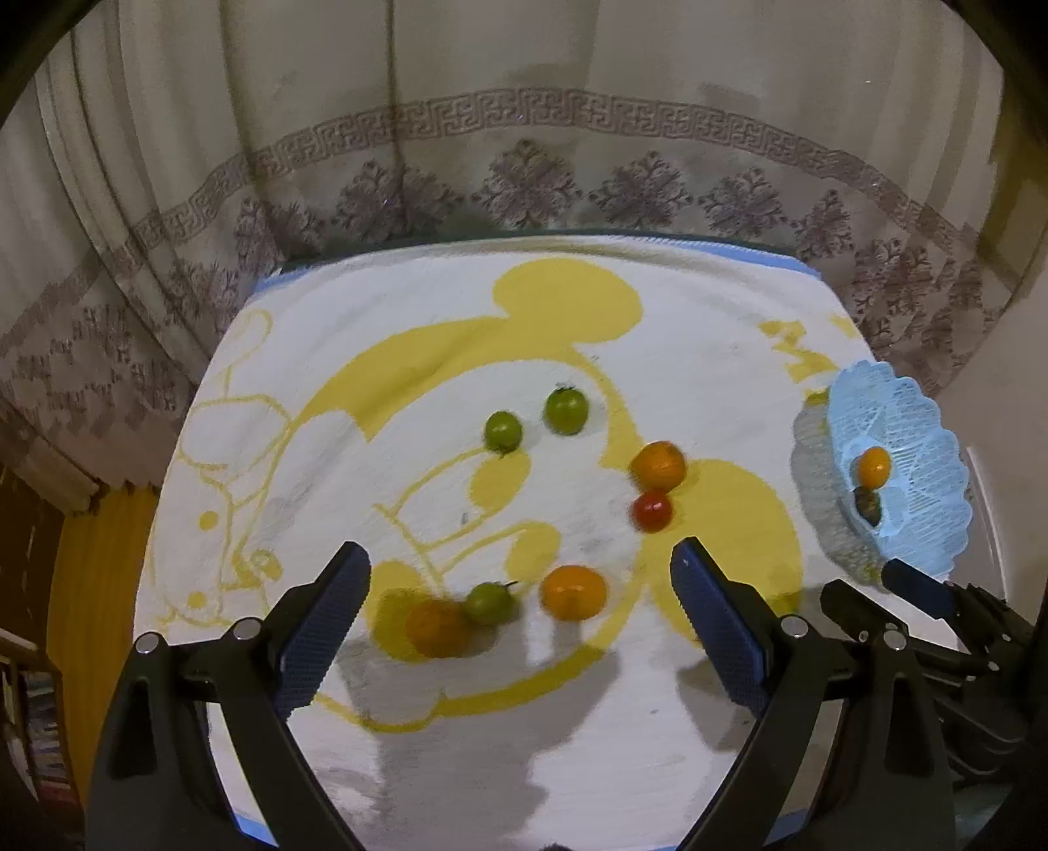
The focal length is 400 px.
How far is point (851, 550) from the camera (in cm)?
24.3
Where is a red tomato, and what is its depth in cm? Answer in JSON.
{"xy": [652, 511], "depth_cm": 26.4}
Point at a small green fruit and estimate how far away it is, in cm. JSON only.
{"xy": [488, 603], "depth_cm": 23.6}
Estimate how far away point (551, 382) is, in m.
0.342
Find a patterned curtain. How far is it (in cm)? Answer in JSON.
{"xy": [524, 131], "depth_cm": 37.5}
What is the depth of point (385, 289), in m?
0.409
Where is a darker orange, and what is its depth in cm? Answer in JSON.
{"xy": [437, 627], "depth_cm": 22.0}
